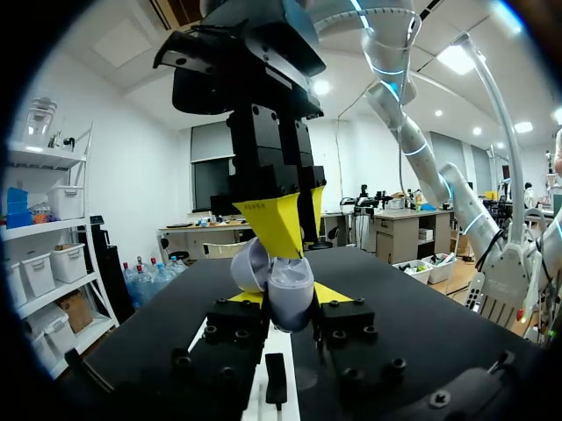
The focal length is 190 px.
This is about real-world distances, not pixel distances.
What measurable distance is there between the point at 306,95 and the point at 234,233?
2.672 m

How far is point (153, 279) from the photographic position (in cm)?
126.4

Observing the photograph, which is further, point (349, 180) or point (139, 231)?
point (349, 180)

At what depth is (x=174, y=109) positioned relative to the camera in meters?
1.965

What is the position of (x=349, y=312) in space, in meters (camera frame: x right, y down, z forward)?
(0.027, 0.044, 0.072)

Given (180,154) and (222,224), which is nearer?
(222,224)

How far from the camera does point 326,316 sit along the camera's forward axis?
0.071 metres

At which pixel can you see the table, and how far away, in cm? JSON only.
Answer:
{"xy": [422, 297], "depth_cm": 28.0}

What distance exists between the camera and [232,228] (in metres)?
2.161

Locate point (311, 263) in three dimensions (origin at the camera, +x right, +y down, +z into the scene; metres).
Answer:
(0.072, 0.164, 0.599)

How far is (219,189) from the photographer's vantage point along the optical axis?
3012 mm

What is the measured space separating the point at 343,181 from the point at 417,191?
1247 millimetres

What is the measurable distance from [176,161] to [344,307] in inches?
136.70

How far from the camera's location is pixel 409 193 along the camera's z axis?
2.242 m

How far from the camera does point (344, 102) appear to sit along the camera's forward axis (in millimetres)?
2393

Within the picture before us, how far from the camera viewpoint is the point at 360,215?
2.416 m

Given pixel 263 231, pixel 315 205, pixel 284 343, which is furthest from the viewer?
pixel 284 343

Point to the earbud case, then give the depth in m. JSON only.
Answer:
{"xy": [290, 288], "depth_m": 0.084}

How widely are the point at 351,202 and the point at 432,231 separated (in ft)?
3.652
